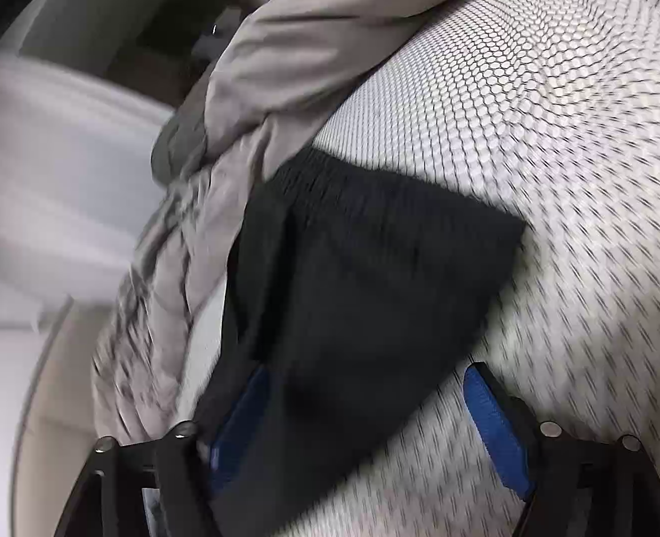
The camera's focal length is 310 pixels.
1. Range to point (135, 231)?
The depth is 192.6 cm.
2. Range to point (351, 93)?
The depth is 41.0 cm.
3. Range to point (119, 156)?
The depth is 153.7 cm.
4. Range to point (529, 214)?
The depth is 11.3 cm.
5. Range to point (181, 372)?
The depth is 73.1 cm.
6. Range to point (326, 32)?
The depth is 32.1 cm.
